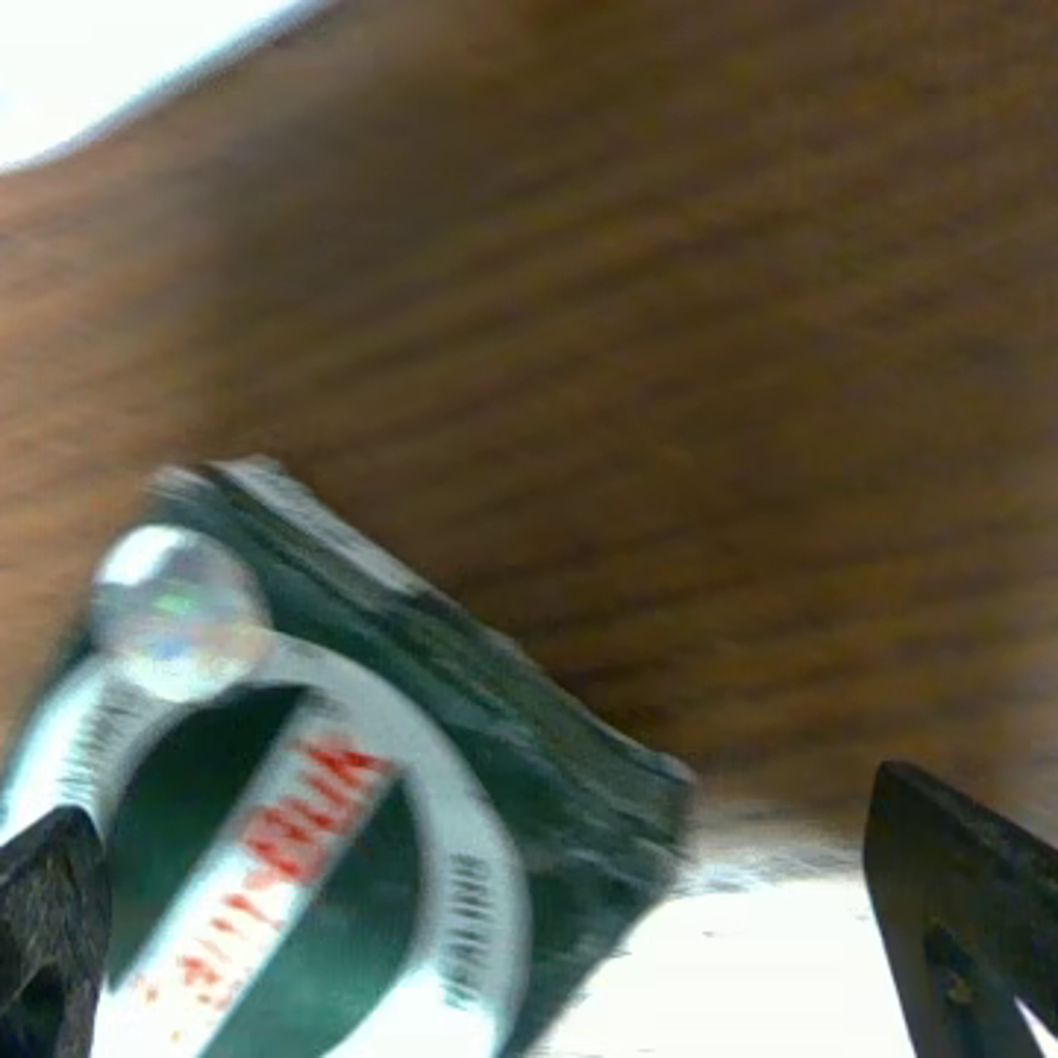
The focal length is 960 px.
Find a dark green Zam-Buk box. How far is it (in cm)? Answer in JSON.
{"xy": [398, 833], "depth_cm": 8.9}
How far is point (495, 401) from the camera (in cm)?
11.0
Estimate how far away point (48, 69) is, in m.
0.10
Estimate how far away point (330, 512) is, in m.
0.12
